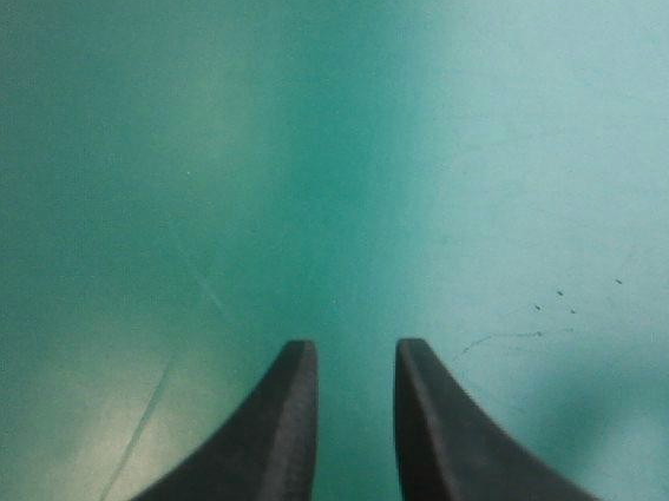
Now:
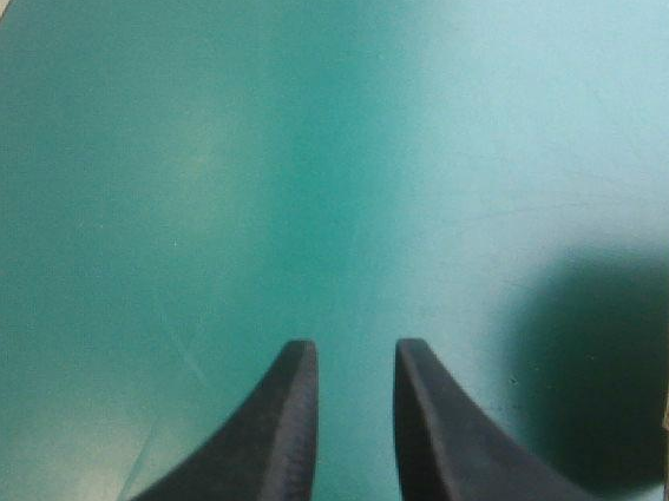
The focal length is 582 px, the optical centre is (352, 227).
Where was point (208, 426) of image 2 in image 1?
[228, 350]
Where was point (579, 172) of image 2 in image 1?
[613, 93]
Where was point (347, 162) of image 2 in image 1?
[366, 85]
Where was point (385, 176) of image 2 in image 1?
[405, 99]
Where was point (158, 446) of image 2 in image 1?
[179, 369]
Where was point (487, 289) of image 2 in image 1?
[512, 216]
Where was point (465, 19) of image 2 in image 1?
out of view
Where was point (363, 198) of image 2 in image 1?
[383, 123]
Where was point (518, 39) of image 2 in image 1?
out of view
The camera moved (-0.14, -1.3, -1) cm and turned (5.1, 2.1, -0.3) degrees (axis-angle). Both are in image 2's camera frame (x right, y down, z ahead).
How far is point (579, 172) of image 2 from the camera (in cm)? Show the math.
Match in image 1: (613, 93)
Lens distortion: small
With the camera's turn undone = (613, 93) rotated by (-5.1, -2.1, 0.3) degrees = (584, 149)
Disparity in y = 149 - 172 = -23 px
Pixels from centre = 149 - 227 = -78 px
Depth = (focal length × move down - pixels from centre × move ahead) / disparity = (582 × (-1.3) - (-78) × (-1)) / (-23) = (-756.6 - 78) / (-23) = -834.6 / (-23) = 36.3 cm
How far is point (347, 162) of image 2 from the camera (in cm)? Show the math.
Match in image 1: (366, 85)
Lens distortion: small
With the camera's turn undone = (366, 85) rotated by (-5.1, -2.1, 0.3) degrees = (345, 139)
Disparity in y = 139 - 162 = -23 px
Pixels from centre = 139 - 227 = -88 px
Depth = (focal length × move down - pixels from centre × move ahead) / disparity = (582 × (-1.3) - (-88) × (-1)) / (-23) = (-756.6 - 88) / (-23) = -844.6 / (-23) = 36.7 cm
